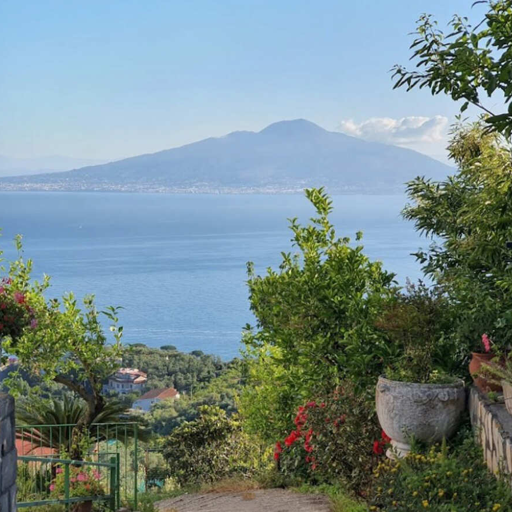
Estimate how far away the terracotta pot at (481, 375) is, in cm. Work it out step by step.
Opposite edges: (478, 352), (486, 393)
Physical size ≈ 30.0 cm
Size in the image = √((486 − 478)² + (393 − 352)²) = 42 px
Focal length ≈ 830 px
Depth = focal length × physical size / size in the image = 830 × 30.0 / 42 = 592.9 cm
